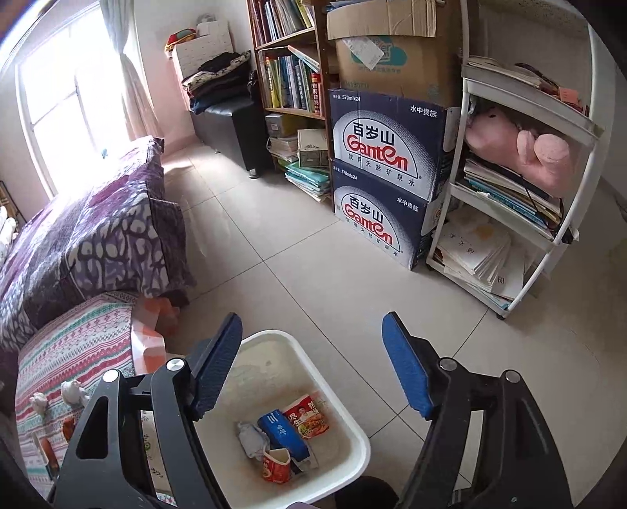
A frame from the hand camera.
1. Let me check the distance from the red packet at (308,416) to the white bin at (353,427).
8.5 inches
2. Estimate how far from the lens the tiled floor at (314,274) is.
28.1 inches
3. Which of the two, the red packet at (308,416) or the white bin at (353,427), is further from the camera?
the red packet
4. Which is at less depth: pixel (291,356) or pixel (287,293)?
pixel (291,356)
